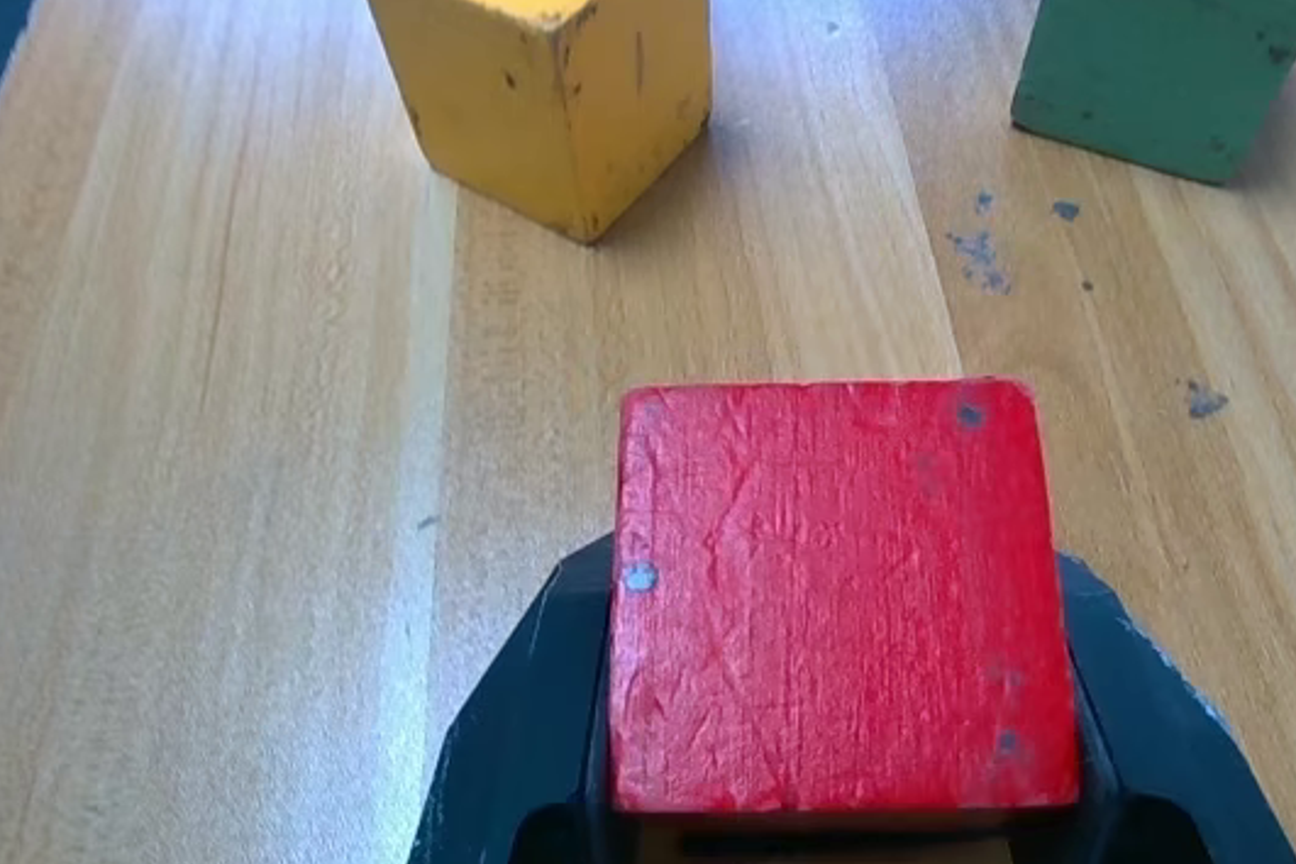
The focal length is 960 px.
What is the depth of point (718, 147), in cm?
17.7
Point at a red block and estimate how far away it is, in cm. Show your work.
Position in the image: (833, 594)
Edges: (614, 600), (1058, 594)
Apparent size = sqrt((1058 - 614)^2 + (600 - 594)^2) = 444 px
True size: about 3.7 cm
Distance = focal length * true size / apparent size = 960 * 3.7 / 444 = 8.0 cm
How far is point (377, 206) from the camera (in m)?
0.172
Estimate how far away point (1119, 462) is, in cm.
14.0
